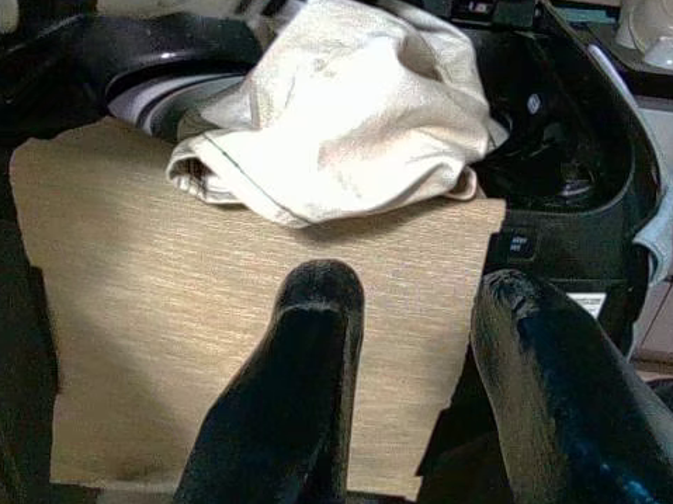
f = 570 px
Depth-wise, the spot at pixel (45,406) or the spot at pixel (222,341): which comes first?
spot at pixel (222,341)

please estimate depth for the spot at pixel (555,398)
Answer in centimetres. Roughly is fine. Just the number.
6

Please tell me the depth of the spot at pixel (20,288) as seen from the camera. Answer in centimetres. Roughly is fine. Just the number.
45

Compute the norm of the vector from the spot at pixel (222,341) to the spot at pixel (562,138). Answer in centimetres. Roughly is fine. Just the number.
32

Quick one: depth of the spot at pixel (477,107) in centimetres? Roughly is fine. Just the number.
35

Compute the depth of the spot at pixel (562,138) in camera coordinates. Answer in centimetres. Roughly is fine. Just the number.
46

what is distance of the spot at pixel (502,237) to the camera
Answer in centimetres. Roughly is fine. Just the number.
37

